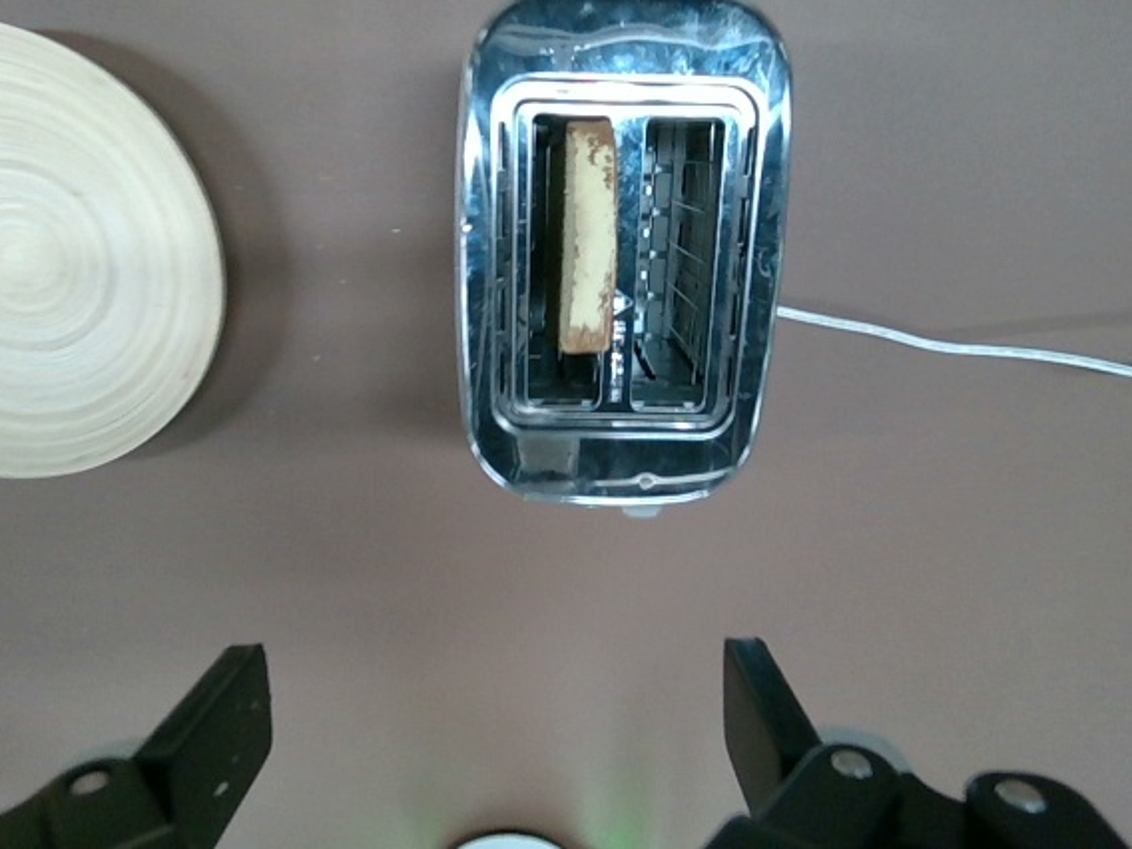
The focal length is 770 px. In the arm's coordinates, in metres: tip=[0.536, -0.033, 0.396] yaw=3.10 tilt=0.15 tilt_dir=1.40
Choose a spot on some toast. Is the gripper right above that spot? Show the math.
Toast: at (588, 260)
Spot straight below the gripper: (530, 369)
Error right in the image ≈ 0.028 m
Error up in the image ≈ 0.061 m
Image right, in the arm's axes = (cos(yaw), sin(yaw)) = (cos(3.10), sin(3.10)) = (-0.999, 0.042)
Image up, in the arm's axes = (-sin(yaw), cos(yaw)) = (-0.042, -0.999)
Move = error right * image right + error up * image up = 0.028 * (-0.999, 0.042) + 0.061 * (-0.042, -0.999) = (-0.031, -0.060) m
Goal = tip + move = (0.536, -0.033) + (-0.031, -0.060) = (0.505, -0.093) m
Length of the move = sqrt((-0.031)^2 + (-0.060)^2) = 0.068 m
Lined up (within 0.02 m)? 0.068 >= 0.02, so no
